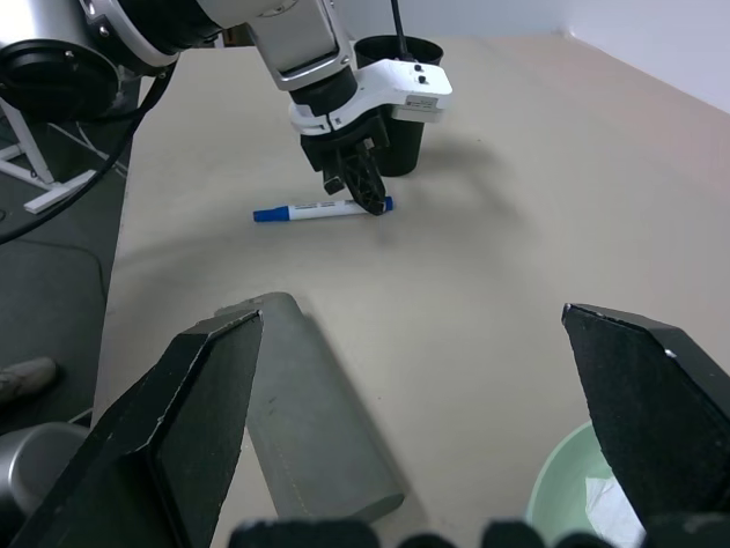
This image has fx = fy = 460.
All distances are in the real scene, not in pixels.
> Tell me how far it is between pixel x=51, y=365 and pixel x=161, y=415.
1212 mm
> Tell me how far it is between pixel x=700, y=118 and pixel x=371, y=451.
673 mm
> Tell me how far it is between pixel x=459, y=527 and pixel x=474, y=354.
112 mm
> For this image, is the camera closer to pixel x=337, y=473 or not, when compared with pixel x=474, y=354?
Yes
> How far away from the viewer does pixel x=459, y=527 sit?
226 mm
> camera to pixel x=371, y=451 longer than camera to pixel x=161, y=415?
Yes
> Please report the distance between the lens and pixel x=51, y=365.
1031 mm
